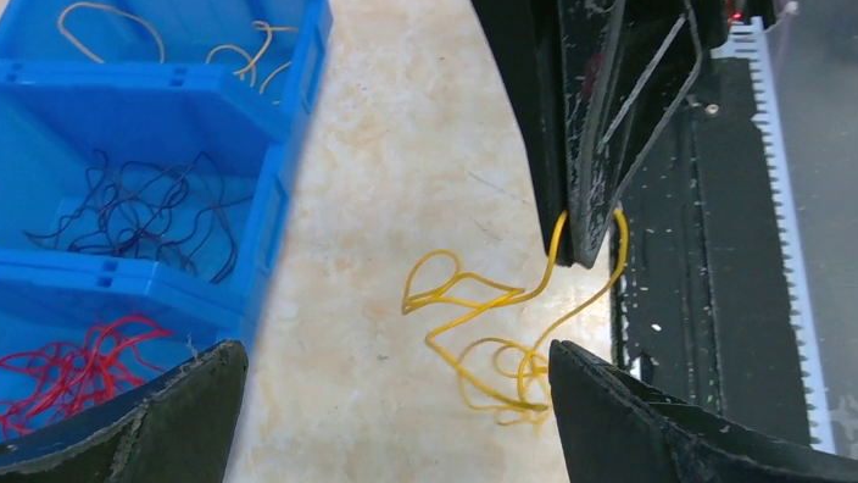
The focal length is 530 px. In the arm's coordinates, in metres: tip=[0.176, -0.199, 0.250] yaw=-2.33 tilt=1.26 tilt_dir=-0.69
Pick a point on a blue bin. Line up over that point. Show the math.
Blue bin: at (0, 187)
Where the gripper would land: (457, 442)
Offset right in the image ≈ -0.345 m
Offset up in the image ≈ 0.188 m
Image right, in the arm's axes = (cos(yaw), sin(yaw)) = (cos(-2.33), sin(-2.33)) = (-0.688, -0.725)
Image up, in the arm's axes = (-sin(yaw), cos(yaw)) = (0.725, -0.688)
Move = offset right * image right + offset up * image up = -0.345 * (-0.688, -0.725) + 0.188 * (0.725, -0.688) = (0.374, 0.121) m
Goal = tip + move = (0.176, -0.199) + (0.374, 0.121) = (0.550, -0.078) m
Length of the move = sqrt(0.374^2 + 0.121^2) = 0.393 m
Lined up before the move (within 0.02 m)? 0.393 >= 0.02, so no
